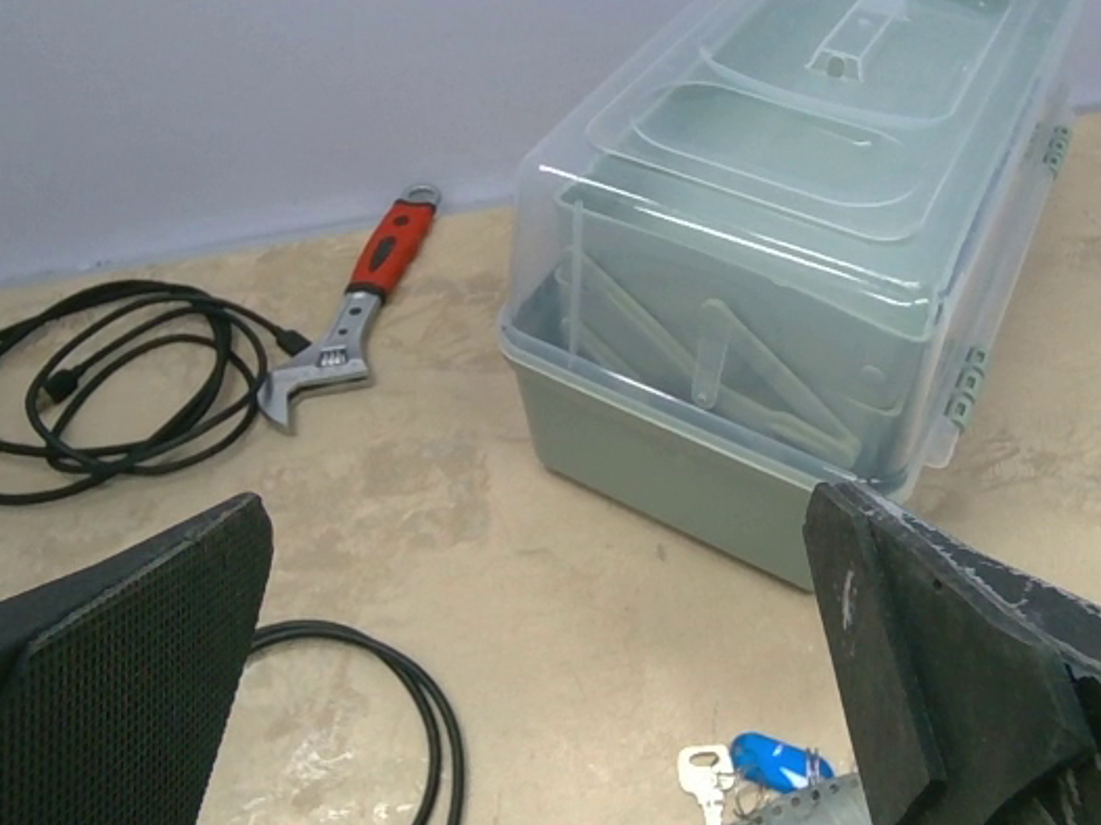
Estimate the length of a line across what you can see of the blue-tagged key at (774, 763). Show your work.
Real size ~ 4.1 cm
Endpoints: (732, 748), (818, 780)
Size in pixels = sqrt((818 - 732)**2 + (780 - 748)**2) = 92 px
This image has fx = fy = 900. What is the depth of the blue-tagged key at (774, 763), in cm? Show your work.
Distance = focal length * real size / size in pixels = 900 * 4.1 / 92 = 40.1 cm
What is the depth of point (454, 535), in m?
0.497
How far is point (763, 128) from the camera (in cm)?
40.0
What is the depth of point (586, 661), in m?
0.448
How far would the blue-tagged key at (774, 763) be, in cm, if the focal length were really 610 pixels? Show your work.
Distance = focal length * real size / size in pixels = 610 * 4.1 / 92 = 27.2 cm
